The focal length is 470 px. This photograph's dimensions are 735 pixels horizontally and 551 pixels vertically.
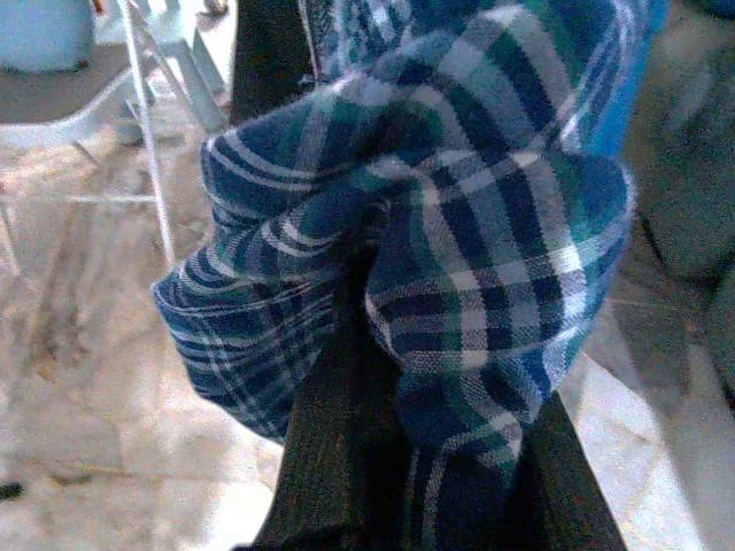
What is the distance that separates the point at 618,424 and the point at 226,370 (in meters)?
0.850

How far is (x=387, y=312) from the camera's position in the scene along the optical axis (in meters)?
0.062

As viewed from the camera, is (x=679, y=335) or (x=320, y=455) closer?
(x=320, y=455)

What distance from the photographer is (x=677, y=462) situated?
0.747m

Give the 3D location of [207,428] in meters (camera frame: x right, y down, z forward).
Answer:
(-0.291, 0.288, 0.850)

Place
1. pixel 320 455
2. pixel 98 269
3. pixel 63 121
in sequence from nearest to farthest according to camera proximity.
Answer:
pixel 320 455, pixel 63 121, pixel 98 269

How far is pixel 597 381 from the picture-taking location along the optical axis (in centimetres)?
83.2

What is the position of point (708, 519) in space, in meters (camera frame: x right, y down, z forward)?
(0.508, 0.370, 0.698)

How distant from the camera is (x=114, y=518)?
77.2 centimetres

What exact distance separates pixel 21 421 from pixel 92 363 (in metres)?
0.152

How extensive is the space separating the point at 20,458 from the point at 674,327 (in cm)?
123.5

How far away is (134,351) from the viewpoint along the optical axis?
0.965 metres

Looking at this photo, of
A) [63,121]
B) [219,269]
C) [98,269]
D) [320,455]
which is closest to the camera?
[320,455]

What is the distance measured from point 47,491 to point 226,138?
999mm

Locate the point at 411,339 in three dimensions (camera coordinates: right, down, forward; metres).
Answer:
(0.006, 0.009, 0.060)

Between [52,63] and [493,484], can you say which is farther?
[52,63]

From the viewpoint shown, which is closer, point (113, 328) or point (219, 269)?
point (219, 269)

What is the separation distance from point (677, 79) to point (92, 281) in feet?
4.166

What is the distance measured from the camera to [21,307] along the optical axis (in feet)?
3.521

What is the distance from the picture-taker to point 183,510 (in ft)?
2.522

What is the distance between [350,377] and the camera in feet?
0.208

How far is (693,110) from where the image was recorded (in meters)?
0.791

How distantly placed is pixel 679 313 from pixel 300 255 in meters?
1.032
